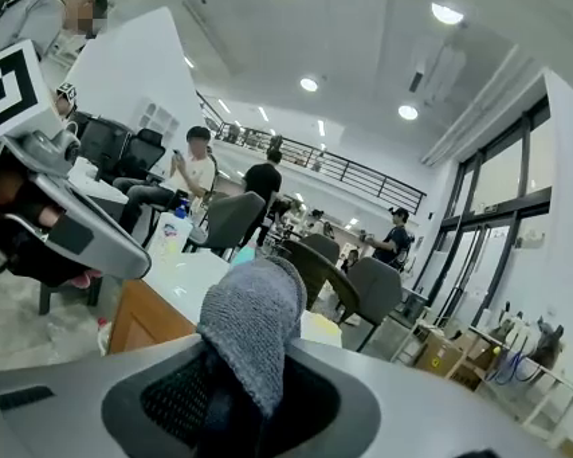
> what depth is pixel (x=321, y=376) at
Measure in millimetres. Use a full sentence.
The z-distance from the camera to pixel (x=321, y=376) is 68 mm.
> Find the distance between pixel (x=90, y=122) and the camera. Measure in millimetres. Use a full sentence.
Pixel (x=90, y=122) appears at a camera distance of 1667 mm.
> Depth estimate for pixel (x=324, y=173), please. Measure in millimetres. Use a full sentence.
From the viewpoint of this photo, pixel (x=324, y=173) is 6248 mm away.
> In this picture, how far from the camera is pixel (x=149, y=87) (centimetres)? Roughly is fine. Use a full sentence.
In camera coordinates, pixel (x=149, y=87) has a depth of 278 cm.
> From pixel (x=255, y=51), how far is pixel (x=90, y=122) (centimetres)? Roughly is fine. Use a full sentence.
Taking depth into account, pixel (x=255, y=51) and pixel (x=90, y=122) are 442 cm apart.
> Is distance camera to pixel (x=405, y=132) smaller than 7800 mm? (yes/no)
yes
